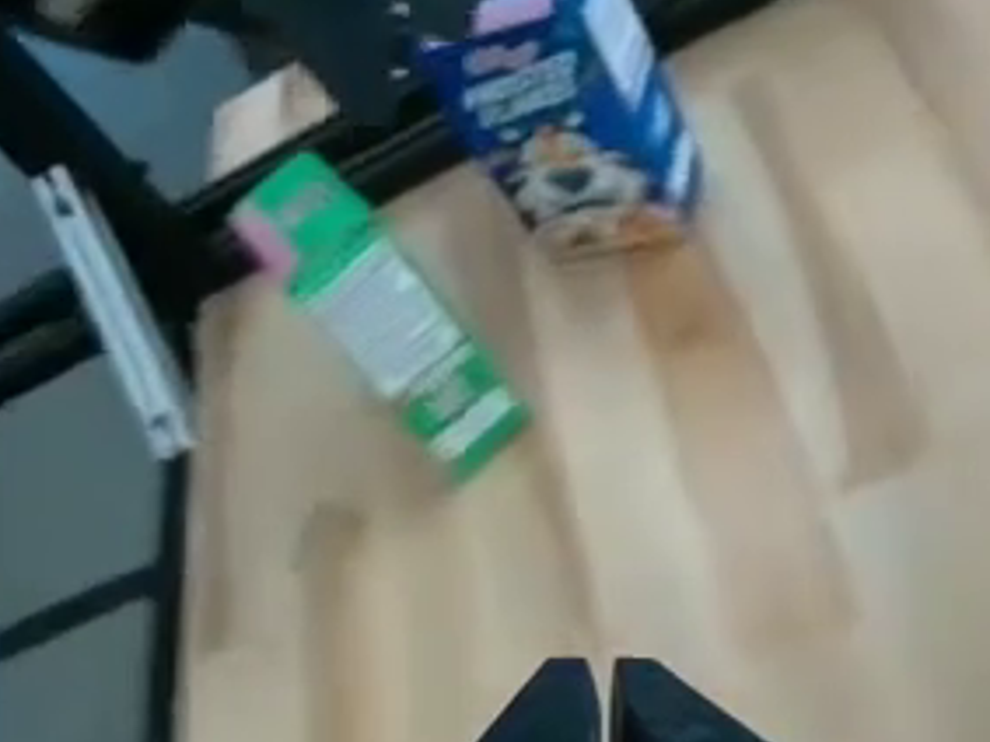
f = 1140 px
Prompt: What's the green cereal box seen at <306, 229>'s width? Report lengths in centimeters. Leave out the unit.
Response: 3.7

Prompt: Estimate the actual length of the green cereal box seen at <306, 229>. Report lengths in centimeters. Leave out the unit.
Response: 13.7

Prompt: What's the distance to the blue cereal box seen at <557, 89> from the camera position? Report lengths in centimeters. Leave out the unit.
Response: 43.3

